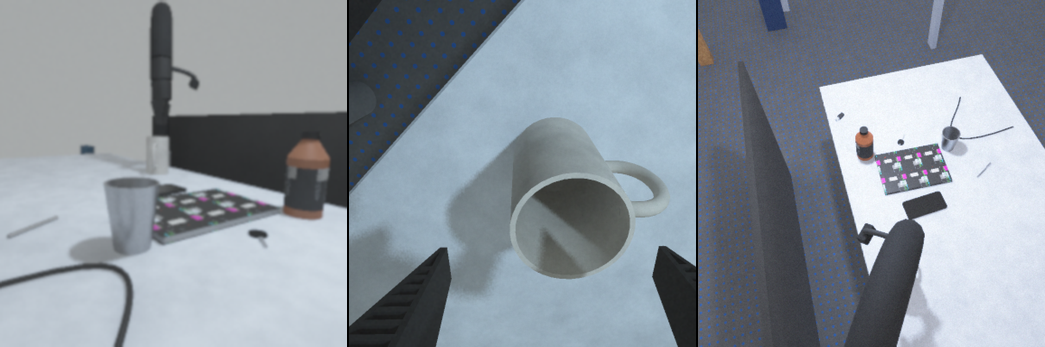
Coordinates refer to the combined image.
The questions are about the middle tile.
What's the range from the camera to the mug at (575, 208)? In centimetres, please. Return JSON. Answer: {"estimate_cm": 24.9}
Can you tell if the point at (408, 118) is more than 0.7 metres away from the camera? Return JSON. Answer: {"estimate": true}
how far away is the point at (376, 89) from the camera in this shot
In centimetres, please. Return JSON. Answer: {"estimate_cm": 87.4}
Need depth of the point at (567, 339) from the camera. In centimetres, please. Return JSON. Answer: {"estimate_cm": 36.8}
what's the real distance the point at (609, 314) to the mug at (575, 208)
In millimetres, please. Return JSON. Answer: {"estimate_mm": 176}
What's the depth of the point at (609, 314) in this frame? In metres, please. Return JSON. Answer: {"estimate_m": 0.353}
